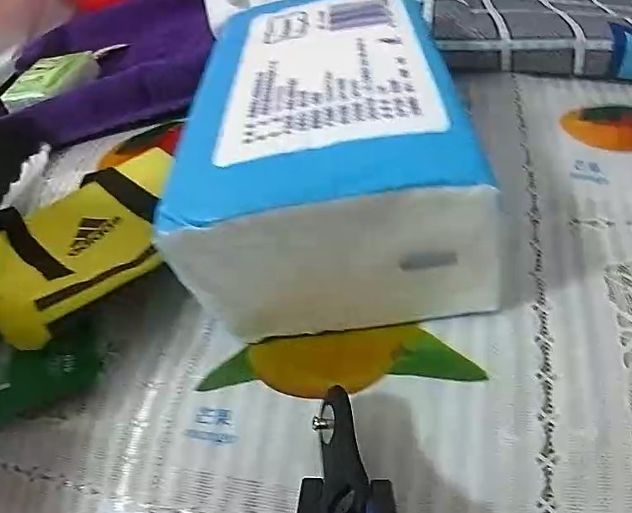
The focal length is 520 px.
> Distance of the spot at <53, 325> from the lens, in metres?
0.166 metres.
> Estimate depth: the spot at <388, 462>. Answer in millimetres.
128 millimetres.
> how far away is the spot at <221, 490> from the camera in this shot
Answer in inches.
5.2 inches.
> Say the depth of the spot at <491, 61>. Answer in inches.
9.5 inches.
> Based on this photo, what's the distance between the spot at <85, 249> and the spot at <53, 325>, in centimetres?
3.4 centimetres.
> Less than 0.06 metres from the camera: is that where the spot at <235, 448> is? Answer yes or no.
No.
